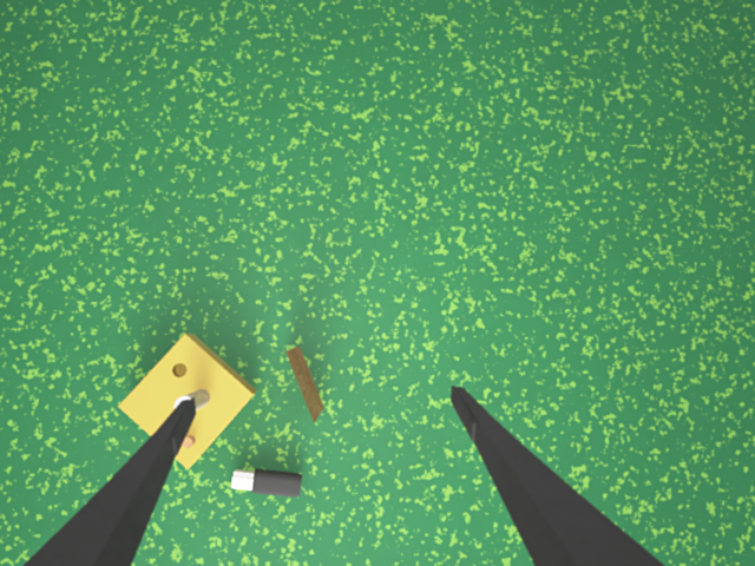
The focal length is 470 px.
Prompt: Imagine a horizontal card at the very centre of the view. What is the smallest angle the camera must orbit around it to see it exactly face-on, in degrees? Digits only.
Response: 12

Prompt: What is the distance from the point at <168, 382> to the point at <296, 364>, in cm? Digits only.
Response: 9.2

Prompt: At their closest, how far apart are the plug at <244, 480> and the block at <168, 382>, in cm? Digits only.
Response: 2.6

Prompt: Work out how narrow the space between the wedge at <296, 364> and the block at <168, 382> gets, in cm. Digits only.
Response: 3.3

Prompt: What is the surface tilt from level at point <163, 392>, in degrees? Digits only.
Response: 0

